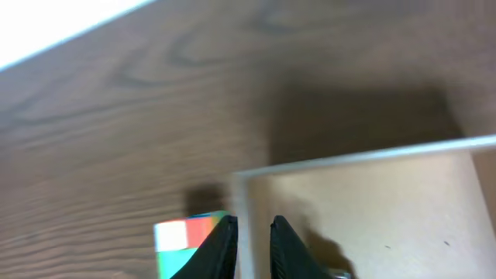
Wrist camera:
Can you confirm the coloured cube at <186, 237> lies to the right of the end effector?

no

how much further forward from the jaw tips to the coloured cube at <186, 237>
A rough figure will do.

9cm

Give the vertical distance between the gripper's pointing direction and the coloured cube at <186, 237> in the hand-mounted camera view. A rough figure will do.

down by 10cm

